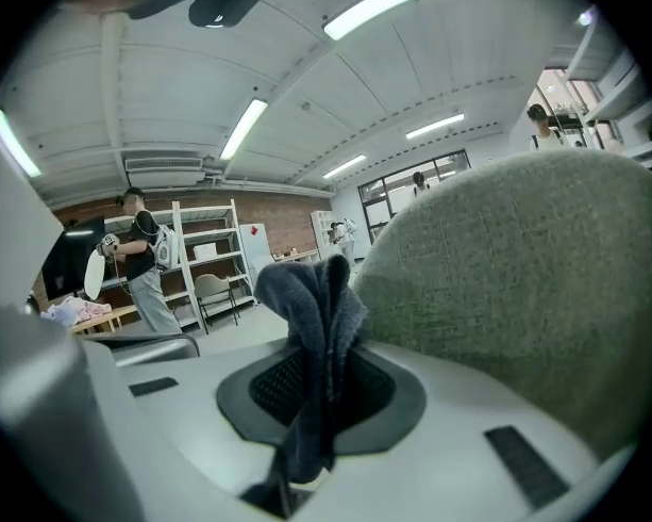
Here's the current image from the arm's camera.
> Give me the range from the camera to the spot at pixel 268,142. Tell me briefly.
Looks like 2.46 metres.
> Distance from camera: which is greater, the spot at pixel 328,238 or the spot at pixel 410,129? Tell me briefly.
The spot at pixel 328,238 is deeper.
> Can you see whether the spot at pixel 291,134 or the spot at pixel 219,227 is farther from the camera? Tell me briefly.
That's the spot at pixel 219,227.
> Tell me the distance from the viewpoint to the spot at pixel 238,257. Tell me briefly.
Roughly 2.86 metres from the viewpoint.
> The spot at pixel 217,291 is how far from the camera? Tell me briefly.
1.80 metres.
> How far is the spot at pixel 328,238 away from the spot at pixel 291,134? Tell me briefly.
The distance is about 3.13 metres.
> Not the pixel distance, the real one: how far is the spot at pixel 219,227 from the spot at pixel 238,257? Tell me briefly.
About 0.81 metres.
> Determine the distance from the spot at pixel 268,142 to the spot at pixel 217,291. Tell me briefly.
Somewhere around 2.66 metres.
